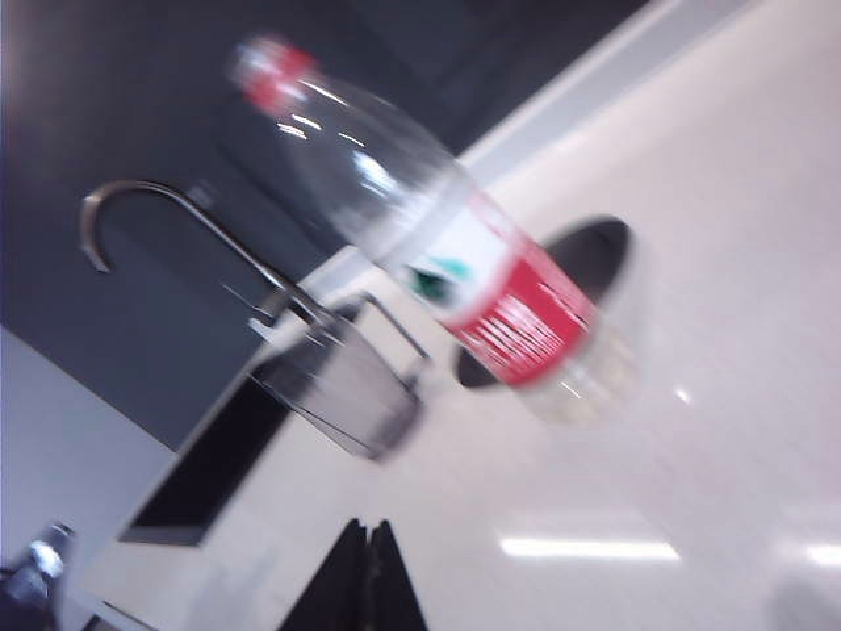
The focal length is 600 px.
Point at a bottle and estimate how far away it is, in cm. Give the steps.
Pixel: (381, 178)
Opposite edges: (362, 248), (453, 157)
Size in the image = √((453 − 362)² + (248 − 157)²) = 129 px
True size ≈ 5.7 cm
Distance from the camera = focal length × true size ÷ size in the image = 600 × 5.7 ÷ 129 = 26.5 cm
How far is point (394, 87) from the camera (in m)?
0.75
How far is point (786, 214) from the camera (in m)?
0.31
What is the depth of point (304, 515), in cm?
50.2
